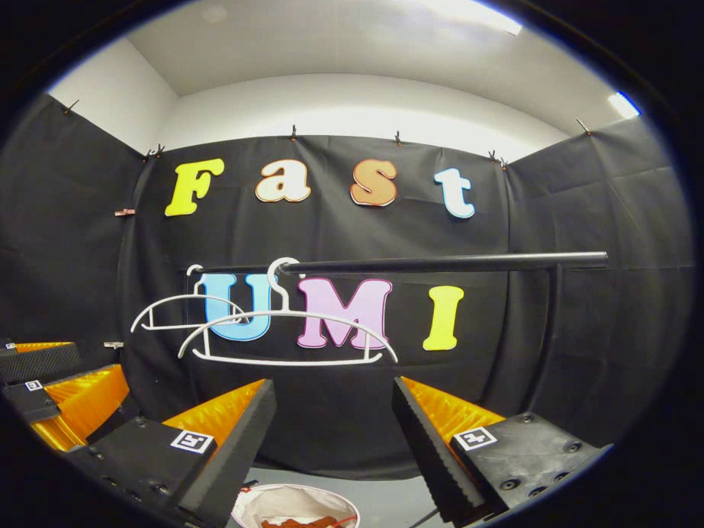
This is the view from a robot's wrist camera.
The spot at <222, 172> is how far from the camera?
95.4 centimetres.

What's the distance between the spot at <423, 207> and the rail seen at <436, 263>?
87.5 centimetres.

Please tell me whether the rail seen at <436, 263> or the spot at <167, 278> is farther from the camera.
The spot at <167, 278>.

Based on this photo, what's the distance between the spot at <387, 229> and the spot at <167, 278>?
99.7 centimetres.

